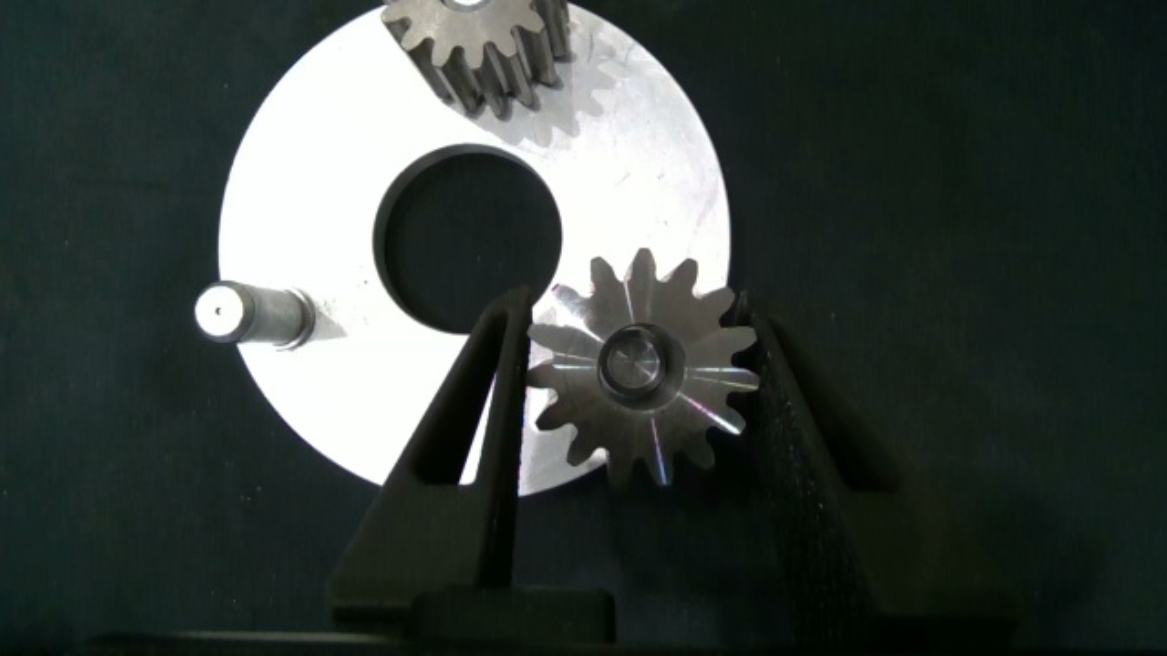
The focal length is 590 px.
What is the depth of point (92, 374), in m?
0.17
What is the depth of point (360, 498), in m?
0.16
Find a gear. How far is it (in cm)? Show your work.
Location: (642, 374)
Edges: (643, 250), (643, 458)
Apparent size = 458 - 250 = 208 px
True size: about 3.8 cm
Depth = focal length * true size / apparent size = 590 * 3.8 / 208 = 10.8 cm
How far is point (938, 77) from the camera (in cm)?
16.1
